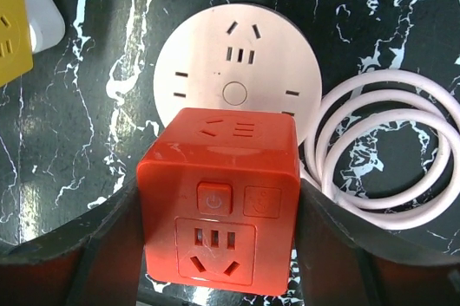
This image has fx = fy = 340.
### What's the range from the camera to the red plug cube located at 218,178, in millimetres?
That's 117 millimetres.

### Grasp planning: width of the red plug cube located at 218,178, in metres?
Best guess: 0.056 metres.

